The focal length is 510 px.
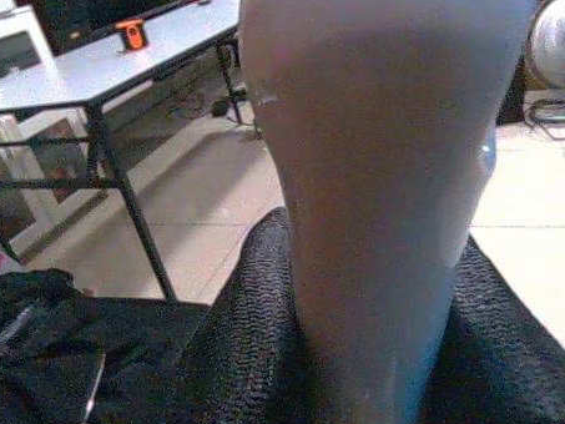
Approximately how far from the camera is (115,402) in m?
0.844

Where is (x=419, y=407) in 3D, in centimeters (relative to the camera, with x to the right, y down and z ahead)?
(1.9, 2.7, 7.1)

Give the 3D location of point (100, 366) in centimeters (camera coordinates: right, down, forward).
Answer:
(-30.7, 26.1, 88.6)

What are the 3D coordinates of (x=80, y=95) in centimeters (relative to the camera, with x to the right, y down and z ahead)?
(-41.4, -24.0, 106.2)

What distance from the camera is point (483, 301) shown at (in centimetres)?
6.7

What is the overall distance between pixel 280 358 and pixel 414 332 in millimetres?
16

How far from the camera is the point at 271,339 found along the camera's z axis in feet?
0.200

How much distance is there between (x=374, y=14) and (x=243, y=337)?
4.1 cm

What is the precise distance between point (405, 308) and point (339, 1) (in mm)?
37

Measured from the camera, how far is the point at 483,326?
2.51 inches

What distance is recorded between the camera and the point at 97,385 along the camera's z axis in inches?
33.80

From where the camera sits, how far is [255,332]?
2.42 inches

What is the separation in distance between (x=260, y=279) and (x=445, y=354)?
0.027m

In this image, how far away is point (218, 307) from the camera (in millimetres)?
70

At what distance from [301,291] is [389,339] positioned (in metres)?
0.012

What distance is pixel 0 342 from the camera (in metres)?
1.108

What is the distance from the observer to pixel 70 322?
1.117m

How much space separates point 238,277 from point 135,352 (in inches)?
37.23
